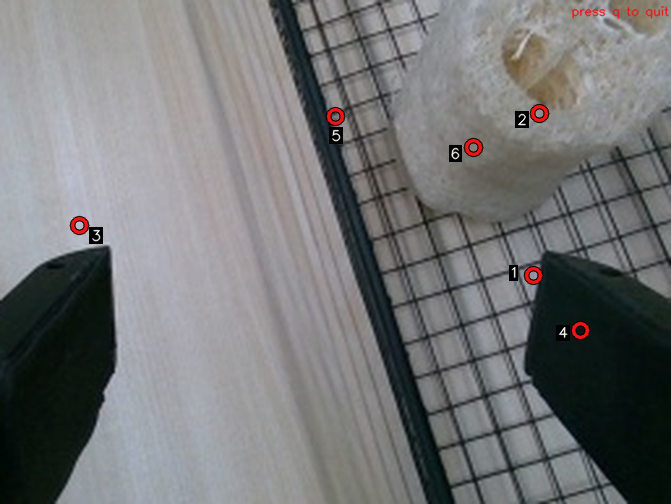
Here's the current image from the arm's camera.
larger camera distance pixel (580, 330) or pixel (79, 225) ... pixel (79, 225)
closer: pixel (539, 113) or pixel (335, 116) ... pixel (539, 113)
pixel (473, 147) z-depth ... 16.1 centimeters
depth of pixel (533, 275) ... 21.9 centimeters
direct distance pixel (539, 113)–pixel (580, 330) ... 7.3 centimeters
